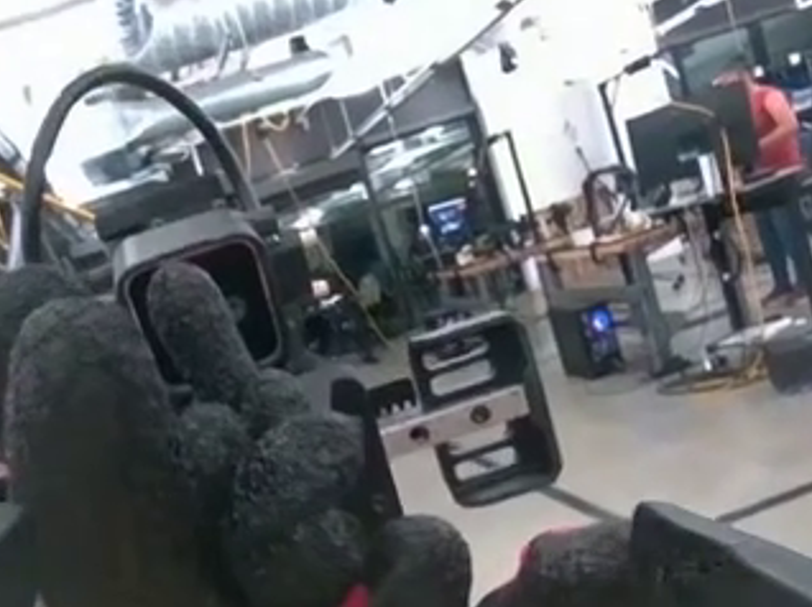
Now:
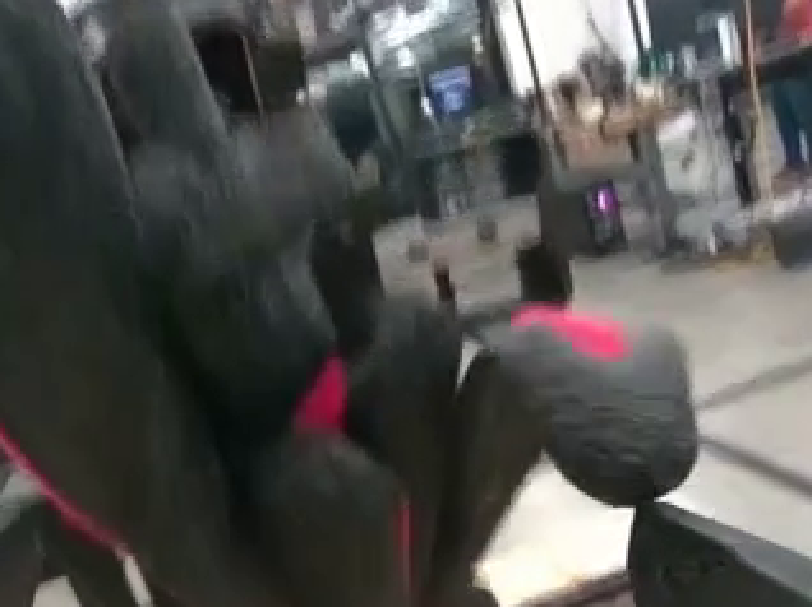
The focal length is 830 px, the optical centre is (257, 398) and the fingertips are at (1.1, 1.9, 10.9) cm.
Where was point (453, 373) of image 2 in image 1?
[464, 600]
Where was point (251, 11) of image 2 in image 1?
[260, 226]
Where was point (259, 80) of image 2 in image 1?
[270, 288]
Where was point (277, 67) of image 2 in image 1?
[285, 271]
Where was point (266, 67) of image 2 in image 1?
[276, 273]
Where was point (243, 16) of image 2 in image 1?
[253, 231]
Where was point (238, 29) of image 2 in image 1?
[248, 241]
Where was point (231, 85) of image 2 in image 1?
[245, 292]
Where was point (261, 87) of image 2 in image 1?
[273, 295]
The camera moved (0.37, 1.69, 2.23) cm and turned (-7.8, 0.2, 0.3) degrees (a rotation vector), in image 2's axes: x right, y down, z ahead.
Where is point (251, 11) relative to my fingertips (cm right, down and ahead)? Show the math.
In image 1: (260, 226)
Lens distortion: small
Corrected for the turn = (260, 226) rotated by (7.8, -0.2, -0.3) degrees = (256, 104)
Disparity in y = 104 - 11 = 93 px
Pixels from centre = 104 - 398 = -294 px
Depth = (focal length * move down - pixels from centre * move ahead) / disparity = (830 * 1.69 - (-294) * 2.23) / 93 = (1402.7 - (-655.62)) / 93 = 2058.32 / 93 = 22.1 cm
Right of the camera = (x - centre x) * depth / focal length = (251 - 257) * 22.1 / 830 = -0.2 cm
Down from the camera = (y - centre y) * depth / focal length = (11 - 398) * 22.1 / 830 = -10.3 cm
From the fingertips = (right, down, depth) - fingertips = (-0.2, -10.3, 22.1) - (1.1, 1.9, 10.9) = (-1.3, -12.2, 11.2) cm
Between the fingers? no
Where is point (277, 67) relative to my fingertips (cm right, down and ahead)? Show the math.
In image 1: (285, 271)
Lens distortion: small
Corrected for the turn = (285, 271) rotated by (7.8, -0.2, -0.3) degrees = (282, 152)
Disparity in y = 152 - 67 = 85 px
Pixels from centre = 152 - 398 = -246 px
Depth = (focal length * move down - pixels from centre * move ahead) / disparity = (830 * 1.69 - (-246) * 2.23) / 85 = (1402.7 - (-548.58)) / 85 = 1951.28 / 85 = 23.0 cm
Right of the camera = (x - centre x) * depth / focal length = (277 - 257) * 23.0 / 830 = 0.6 cm
Down from the camera = (y - centre y) * depth / focal length = (67 - 398) * 23.0 / 830 = -9.2 cm
From the fingertips = (right, down, depth) - fingertips = (0.6, -9.2, 23.0) - (1.1, 1.9, 10.9) = (-0.5, -11.1, 12.1) cm
Between the fingers? no
